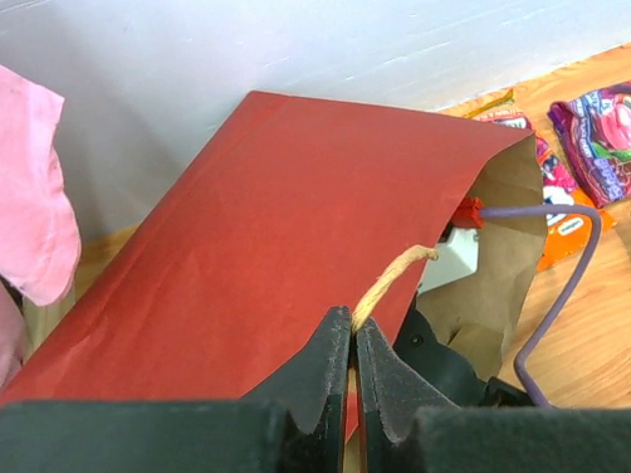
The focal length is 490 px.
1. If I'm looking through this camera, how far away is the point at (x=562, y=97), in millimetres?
516
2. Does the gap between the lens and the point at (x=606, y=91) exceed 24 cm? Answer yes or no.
yes
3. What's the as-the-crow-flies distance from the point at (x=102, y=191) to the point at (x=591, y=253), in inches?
18
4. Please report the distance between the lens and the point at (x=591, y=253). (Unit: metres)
0.41
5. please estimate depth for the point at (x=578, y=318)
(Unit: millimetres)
398
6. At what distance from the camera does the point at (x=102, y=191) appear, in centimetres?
50
